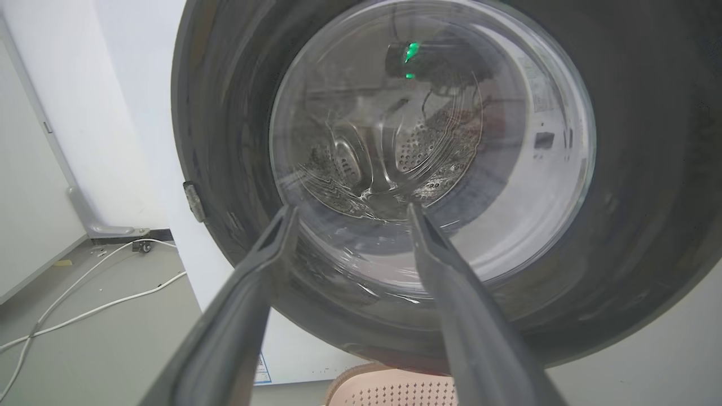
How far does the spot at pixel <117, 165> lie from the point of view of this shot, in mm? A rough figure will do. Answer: 903 mm
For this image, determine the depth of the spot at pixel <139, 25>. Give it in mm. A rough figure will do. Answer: 261 mm
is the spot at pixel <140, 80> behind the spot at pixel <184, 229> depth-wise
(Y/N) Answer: N
